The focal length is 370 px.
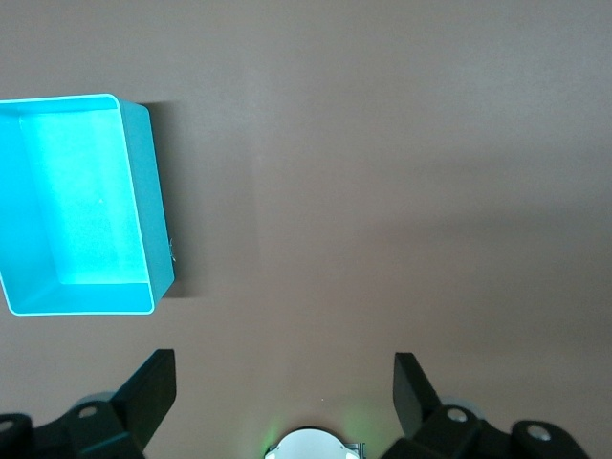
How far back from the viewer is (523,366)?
2.187 feet

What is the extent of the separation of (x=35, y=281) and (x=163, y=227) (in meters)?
0.245

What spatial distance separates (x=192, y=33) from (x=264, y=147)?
19.8 cm

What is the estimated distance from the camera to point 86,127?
604 millimetres

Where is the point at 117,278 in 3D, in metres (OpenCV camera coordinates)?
(-0.350, 0.082, 0.673)

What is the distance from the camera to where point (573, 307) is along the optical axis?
63.1 centimetres

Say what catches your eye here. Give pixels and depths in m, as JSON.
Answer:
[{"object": "bin", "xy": [153, 201], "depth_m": 0.593}]

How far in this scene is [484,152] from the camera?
574mm

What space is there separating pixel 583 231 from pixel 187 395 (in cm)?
77.0

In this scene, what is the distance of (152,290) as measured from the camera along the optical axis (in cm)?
57.2

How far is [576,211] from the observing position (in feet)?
1.932

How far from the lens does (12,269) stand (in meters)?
0.594

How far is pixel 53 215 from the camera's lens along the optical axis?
0.649 meters

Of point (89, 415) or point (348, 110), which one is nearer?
point (89, 415)

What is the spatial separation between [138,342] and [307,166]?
46.5 centimetres

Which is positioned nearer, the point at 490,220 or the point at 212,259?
the point at 490,220

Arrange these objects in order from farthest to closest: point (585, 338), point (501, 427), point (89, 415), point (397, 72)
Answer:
point (501, 427)
point (585, 338)
point (397, 72)
point (89, 415)

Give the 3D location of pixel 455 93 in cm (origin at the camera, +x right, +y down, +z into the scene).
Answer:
(22.1, -21.1, 55.4)
